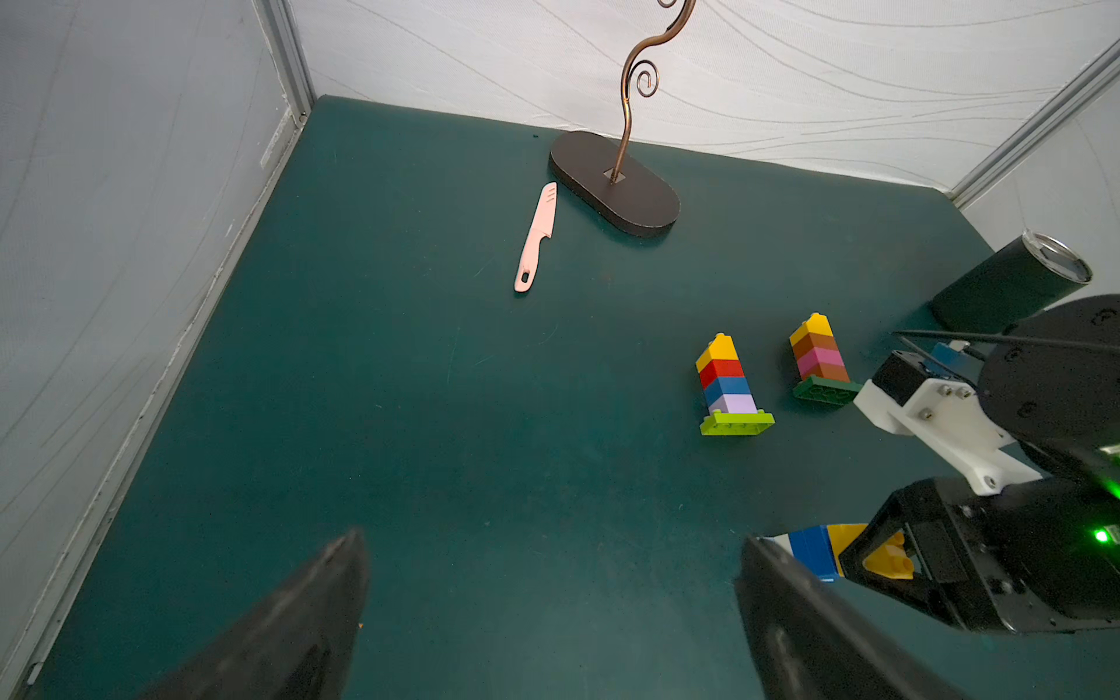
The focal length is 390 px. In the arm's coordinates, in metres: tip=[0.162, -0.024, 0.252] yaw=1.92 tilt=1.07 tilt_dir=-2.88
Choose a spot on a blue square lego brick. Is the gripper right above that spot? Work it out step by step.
Blue square lego brick: pixel (729, 385)
Where the gripper would land: (501, 602)
Offset right in the picture ≈ 0.215 m
Offset up in the picture ≈ 0.173 m
Picture right, in the arm's axes = (cos(yaw), sin(yaw)) = (cos(1.92), sin(1.92)) = (-0.342, 0.940)
Picture up, in the arm's axes = (-sin(yaw), cos(yaw)) = (-0.940, -0.342)
Move = offset right × picture right + offset up × picture up = 0.215 × (-0.342, 0.940) + 0.173 × (-0.940, -0.342) = (-0.236, 0.143) m
Goal = tip + move = (0.162, -0.024) + (-0.236, 0.143) = (-0.074, 0.119) m
Distance to move = √((-0.236)² + 0.143²) = 0.276 m
Lined up (within 0.02 m)? 0.276 ≥ 0.02, so no
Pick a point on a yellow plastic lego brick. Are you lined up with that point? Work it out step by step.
Yellow plastic lego brick: pixel (721, 348)
Where the gripper would land: (501, 602)
Offset right in the picture ≈ 0.218 m
Offset up in the picture ≈ 0.215 m
Picture right, in the arm's axes = (cos(yaw), sin(yaw)) = (cos(1.92), sin(1.92)) = (-0.342, 0.940)
Picture up, in the arm's axes = (-sin(yaw), cos(yaw)) = (-0.940, -0.342)
Move = offset right × picture right + offset up × picture up = 0.218 × (-0.342, 0.940) + 0.215 × (-0.940, -0.342) = (-0.277, 0.131) m
Goal = tip + move = (0.162, -0.024) + (-0.277, 0.131) = (-0.115, 0.107) m
Distance to move = √((-0.277)² + 0.131²) = 0.306 m
Lined up (within 0.02 m)? 0.306 ≥ 0.02, so no
